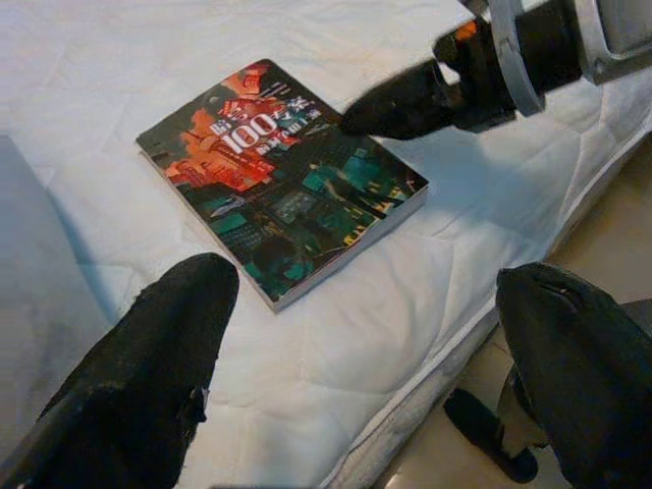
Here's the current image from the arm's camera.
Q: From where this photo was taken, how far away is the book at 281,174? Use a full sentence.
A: The camera sees the book at 281,174 at a depth of 13 inches.
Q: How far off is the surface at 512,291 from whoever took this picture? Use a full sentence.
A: The photo places the surface at 512,291 at a depth of 4 inches.
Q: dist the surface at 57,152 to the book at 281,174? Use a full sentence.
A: The surface at 57,152 and the book at 281,174 sit about 8 inches from each other.
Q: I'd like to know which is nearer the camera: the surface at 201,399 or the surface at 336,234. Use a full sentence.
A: In the comparison between the surface at 201,399 and the surface at 336,234, the closer to the camera is the surface at 201,399.
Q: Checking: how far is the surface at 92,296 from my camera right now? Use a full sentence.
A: In camera coordinates, the surface at 92,296 has a depth of 9 inches.
